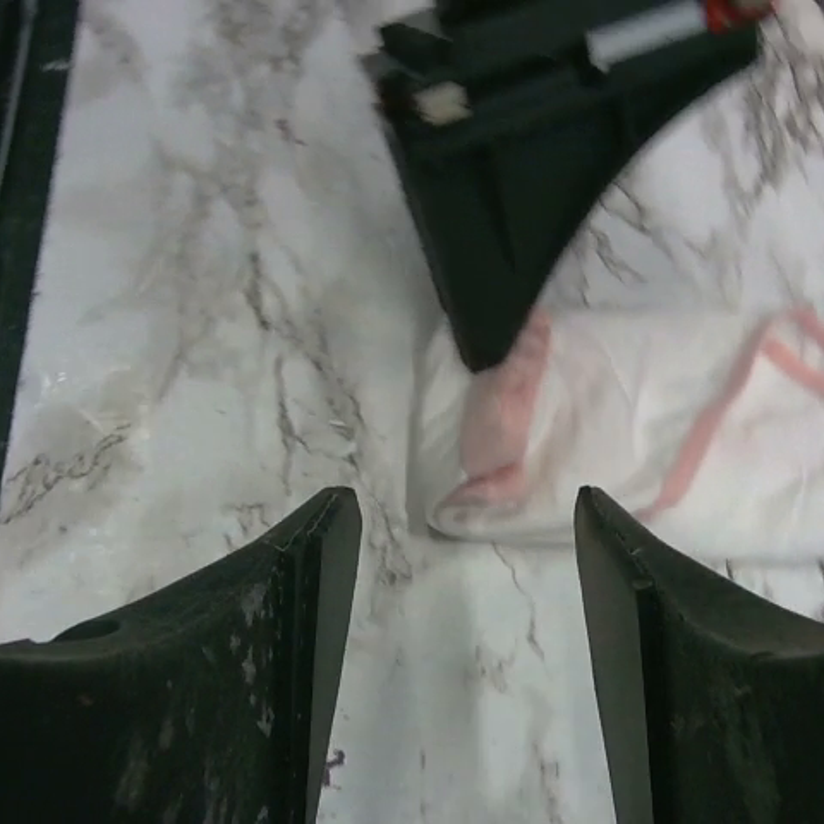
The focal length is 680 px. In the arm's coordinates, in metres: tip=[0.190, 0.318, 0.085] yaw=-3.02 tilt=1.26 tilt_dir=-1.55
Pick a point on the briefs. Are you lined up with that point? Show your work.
Briefs: pixel (675, 438)
Spot straight below the gripper: (413, 560)
Gap right in the image ≈ 0.093 m
Gap up in the image ≈ 0.045 m
Image right, in the arm's axes = (cos(yaw), sin(yaw)) = (cos(-3.02), sin(-3.02)) = (-0.993, -0.121)
Image up, in the arm's axes = (-sin(yaw), cos(yaw)) = (0.121, -0.993)
Move = gap right × image right + gap up × image up = 0.093 × (-0.993, -0.121) + 0.045 × (0.121, -0.993) = (-0.087, -0.056) m
New position = tip + move = (0.190, 0.318) + (-0.087, -0.056) = (0.103, 0.262) m
Length of the move = √((-0.087)² + (-0.056)²) = 0.103 m
Lined up (within 0.02 m)? 0.103 ≥ 0.02, so no
